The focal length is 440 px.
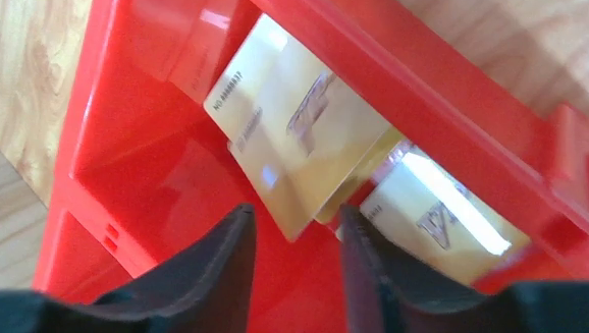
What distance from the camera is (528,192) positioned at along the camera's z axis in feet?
0.262

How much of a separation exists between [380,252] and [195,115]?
12.1 centimetres

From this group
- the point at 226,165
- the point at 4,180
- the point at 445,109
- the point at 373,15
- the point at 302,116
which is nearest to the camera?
the point at 445,109

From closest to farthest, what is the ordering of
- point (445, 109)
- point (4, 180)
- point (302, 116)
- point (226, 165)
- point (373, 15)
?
point (445, 109)
point (373, 15)
point (302, 116)
point (226, 165)
point (4, 180)

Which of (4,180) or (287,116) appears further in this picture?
(4,180)

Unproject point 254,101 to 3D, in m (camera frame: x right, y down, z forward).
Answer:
(-0.016, -0.025, 0.169)

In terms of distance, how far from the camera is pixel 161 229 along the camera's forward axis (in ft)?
0.532

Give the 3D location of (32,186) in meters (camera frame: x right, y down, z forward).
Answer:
(-0.214, 0.016, 0.357)

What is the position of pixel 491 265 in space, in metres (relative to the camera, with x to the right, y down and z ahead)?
(0.072, 0.036, 0.159)

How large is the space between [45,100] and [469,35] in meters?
0.273

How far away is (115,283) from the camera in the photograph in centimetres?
25.2

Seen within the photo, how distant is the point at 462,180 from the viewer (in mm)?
86

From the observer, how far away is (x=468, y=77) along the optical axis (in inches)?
5.33

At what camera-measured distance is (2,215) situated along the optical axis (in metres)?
0.336

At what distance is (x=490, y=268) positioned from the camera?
0.160m

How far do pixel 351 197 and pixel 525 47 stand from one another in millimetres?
82

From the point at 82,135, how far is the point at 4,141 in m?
0.257

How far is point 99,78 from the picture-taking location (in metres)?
0.135

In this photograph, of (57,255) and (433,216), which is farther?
(57,255)

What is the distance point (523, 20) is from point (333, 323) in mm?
125

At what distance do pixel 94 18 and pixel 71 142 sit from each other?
0.157ft

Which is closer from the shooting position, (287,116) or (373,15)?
(373,15)

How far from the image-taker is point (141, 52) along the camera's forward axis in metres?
0.140
